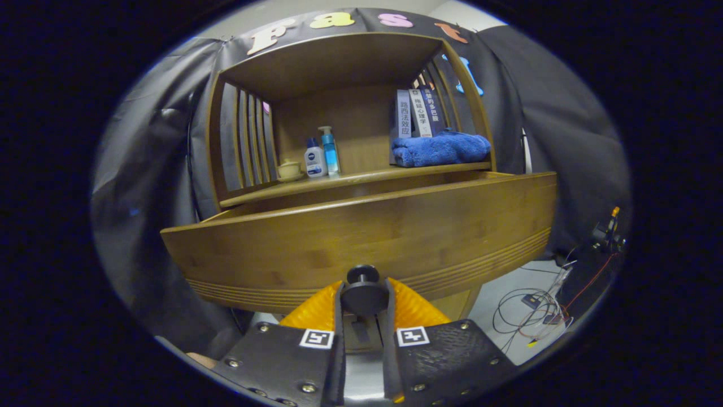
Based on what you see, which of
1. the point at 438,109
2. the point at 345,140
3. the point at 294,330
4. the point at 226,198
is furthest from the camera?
the point at 345,140

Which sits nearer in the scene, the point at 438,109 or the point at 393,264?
the point at 393,264

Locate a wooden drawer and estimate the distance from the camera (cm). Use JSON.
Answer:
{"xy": [361, 237], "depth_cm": 16.5}

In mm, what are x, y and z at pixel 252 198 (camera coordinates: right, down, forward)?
(-215, -27, 302)

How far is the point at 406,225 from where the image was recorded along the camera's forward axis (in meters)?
0.166

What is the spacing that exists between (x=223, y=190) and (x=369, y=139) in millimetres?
515

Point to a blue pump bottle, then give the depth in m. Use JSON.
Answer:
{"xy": [330, 151], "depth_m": 0.564}

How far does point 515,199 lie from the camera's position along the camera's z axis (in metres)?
0.170

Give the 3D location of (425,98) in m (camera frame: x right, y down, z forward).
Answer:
(0.170, -0.374, 0.419)

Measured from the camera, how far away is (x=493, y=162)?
0.946 ft

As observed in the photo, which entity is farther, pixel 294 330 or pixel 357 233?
pixel 357 233

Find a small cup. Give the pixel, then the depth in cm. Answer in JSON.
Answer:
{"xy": [289, 169], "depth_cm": 54.5}

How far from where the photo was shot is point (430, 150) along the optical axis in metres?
0.290

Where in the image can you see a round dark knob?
[364,290]

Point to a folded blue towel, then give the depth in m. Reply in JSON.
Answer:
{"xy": [442, 149], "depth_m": 0.287}

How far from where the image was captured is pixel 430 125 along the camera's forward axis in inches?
17.64

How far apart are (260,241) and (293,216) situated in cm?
5.1

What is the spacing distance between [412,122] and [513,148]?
71.8cm

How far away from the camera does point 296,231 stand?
159 mm

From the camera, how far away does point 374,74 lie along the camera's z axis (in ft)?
1.535

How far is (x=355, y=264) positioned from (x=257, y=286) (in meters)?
0.122

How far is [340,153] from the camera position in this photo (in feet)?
2.106
